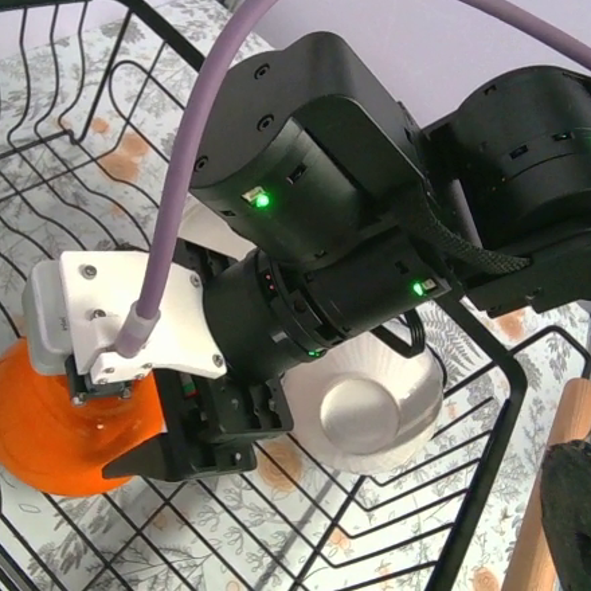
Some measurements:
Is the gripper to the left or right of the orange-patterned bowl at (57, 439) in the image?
Right.
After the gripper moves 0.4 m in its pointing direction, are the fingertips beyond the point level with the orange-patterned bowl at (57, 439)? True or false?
True.
